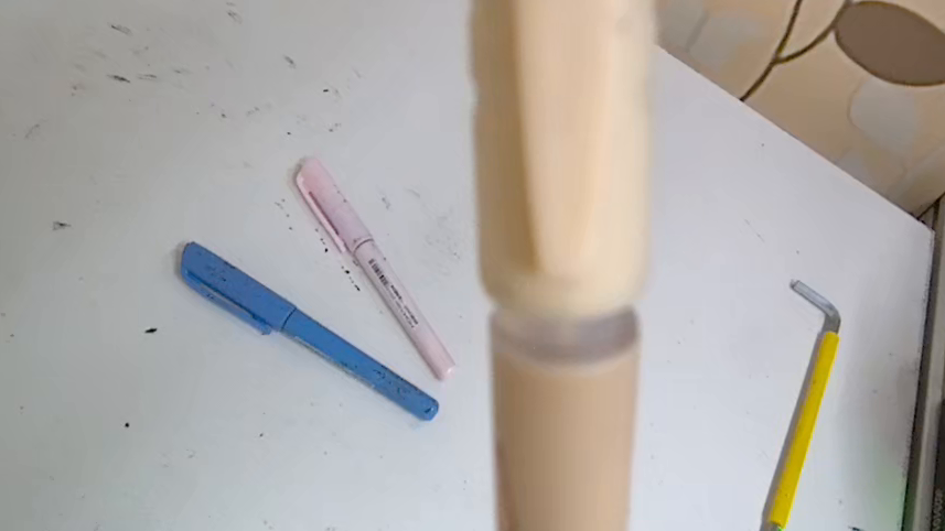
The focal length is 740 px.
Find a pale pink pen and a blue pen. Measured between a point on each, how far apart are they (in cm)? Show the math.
Pale pink pen: pixel (314, 185), depth ≈ 39.5 cm
Blue pen: pixel (219, 281), depth ≈ 34.1 cm
Gap across the image ≈ 5.1 cm
Depth gap = 39.5 − 34.1 = 5.4 cm
Straight-line distance = √(gap across the image² + depth gap²) = √(5.1² + 5.4²) = 7.4 cm
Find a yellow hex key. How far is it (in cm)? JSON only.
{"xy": [829, 332], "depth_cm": 47.2}
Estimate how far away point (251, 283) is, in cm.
34.5
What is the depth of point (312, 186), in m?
0.395
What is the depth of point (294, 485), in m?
0.310
